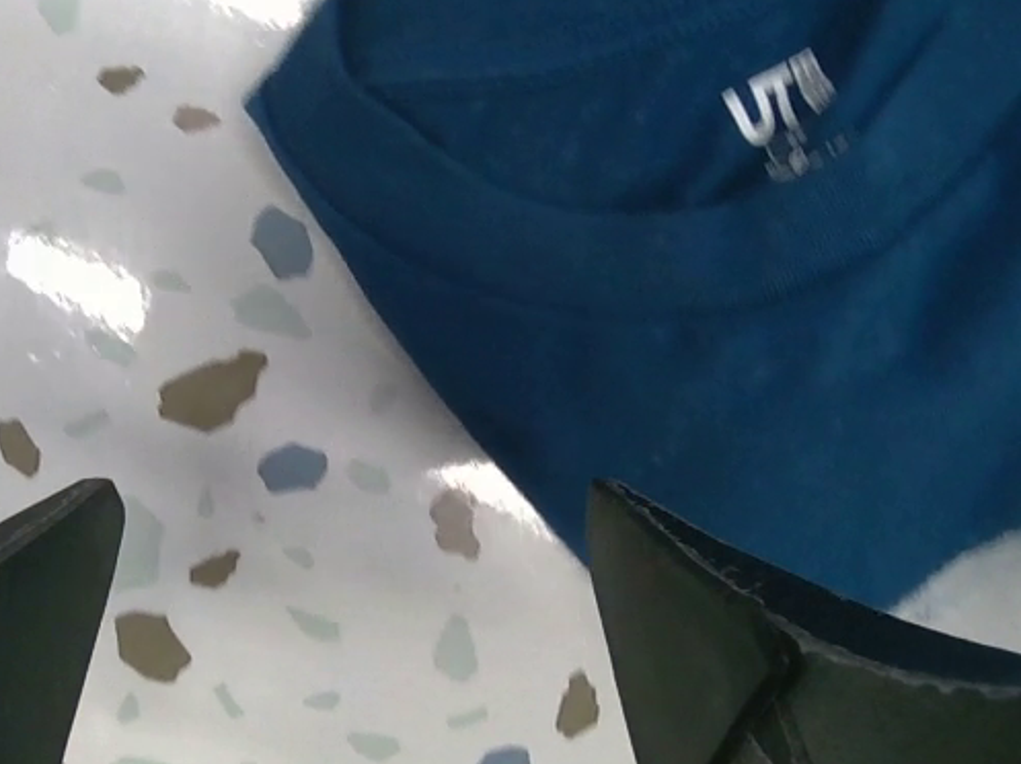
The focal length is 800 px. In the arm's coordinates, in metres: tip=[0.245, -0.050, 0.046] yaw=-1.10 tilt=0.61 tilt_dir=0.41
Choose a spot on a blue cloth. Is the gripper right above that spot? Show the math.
Blue cloth: at (701, 286)
Going straight down, the gripper lands at: (348, 437)
Offset right in the image ≈ 0.073 m
Offset up in the image ≈ 0.036 m
Image right, in the arm's axes = (cos(yaw), sin(yaw)) = (cos(-1.10), sin(-1.10)) = (0.454, -0.891)
Image up, in the arm's axes = (-sin(yaw), cos(yaw)) = (0.891, 0.454)
Move = offset right × image right + offset up × image up = 0.073 × (0.454, -0.891) + 0.036 × (0.891, 0.454) = (0.065, -0.049) m
Goal = tip + move = (0.245, -0.050) + (0.065, -0.049) = (0.310, -0.099) m
Distance to move = √(0.065² + (-0.049)²) = 0.081 m
Lined up (within 0.02 m)? 0.081 ≥ 0.02, so no
